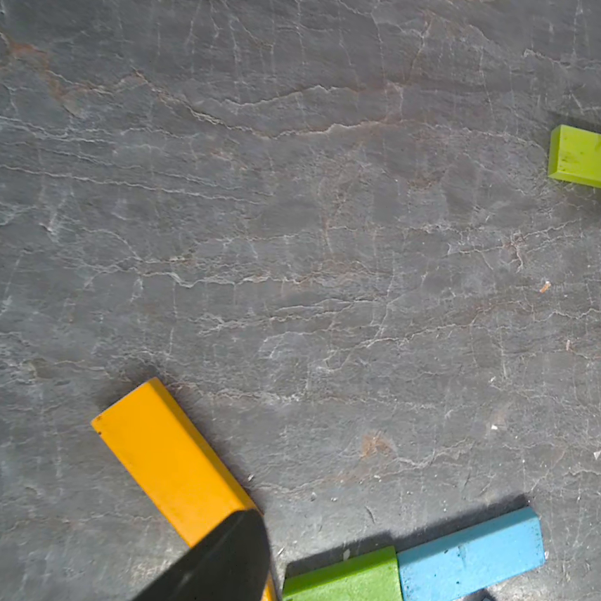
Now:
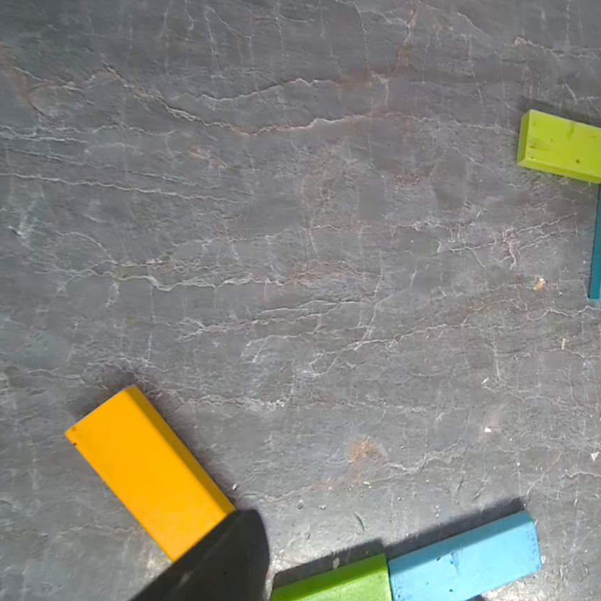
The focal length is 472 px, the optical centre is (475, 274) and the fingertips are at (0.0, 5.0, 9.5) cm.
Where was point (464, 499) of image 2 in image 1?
[470, 494]
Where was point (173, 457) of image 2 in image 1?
[193, 448]
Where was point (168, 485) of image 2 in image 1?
[187, 475]
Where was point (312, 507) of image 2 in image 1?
[324, 499]
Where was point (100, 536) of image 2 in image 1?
[121, 524]
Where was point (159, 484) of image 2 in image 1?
[178, 474]
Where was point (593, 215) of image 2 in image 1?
[598, 221]
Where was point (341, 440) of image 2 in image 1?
[353, 434]
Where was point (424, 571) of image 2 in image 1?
[432, 563]
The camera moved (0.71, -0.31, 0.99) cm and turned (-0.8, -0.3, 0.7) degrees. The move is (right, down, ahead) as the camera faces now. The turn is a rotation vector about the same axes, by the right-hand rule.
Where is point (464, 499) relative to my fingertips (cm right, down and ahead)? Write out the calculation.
In image 1: (470, 494)
Lens distortion: small
With the camera's turn undone = (470, 494) rotated by (0.8, 0.3, -0.7) degrees = (475, 486)
Shift in y = 486 - 499 = -13 px
Pixels from centre = 486 - 274 = 212 px
Depth = (focal length * move down - pixels from centre * move ahead) / shift = (472 * (-0.31) - 212 * 0.99) / (-13) = (-146.32 - 209.88) / (-13) = -356.2 / (-13) = 27.4 cm
Right of the camera ≈ -0.7 cm
Down from the camera ≈ 12.3 cm
Offset = (right, down, depth) - fingertips = (-0.7, 12.3, 27.4) - (0.0, 5.0, 9.5) = (-0.7, 7.3, 17.9) cm
If I closed now, would that point be between the fingertips? no
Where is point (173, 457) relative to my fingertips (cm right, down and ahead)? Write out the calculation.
In image 1: (193, 448)
Lens distortion: small
With the camera's turn undone = (193, 448) rotated by (0.8, 0.3, -0.7) degrees = (200, 443)
Shift in x = 200 - 173 = 27 px
Pixels from centre = 200 - 475 = -275 px
Depth = (focal length * move right - pixels from centre * move ahead) / shift = (472 * 0.71 - (-275) * 0.99) / 27 = (335.12 - (-272.25)) / 27 = 607.37 / 27 = 22.5 cm
Right of the camera ≈ -14.5 cm
Down from the camera ≈ 8.2 cm
Offset = (right, down, depth) - fingertips = (-14.5, 8.2, 22.5) - (0.0, 5.0, 9.5) = (-14.5, 3.2, 13.0) cm
If I closed now, would that point be between the fingertips? no
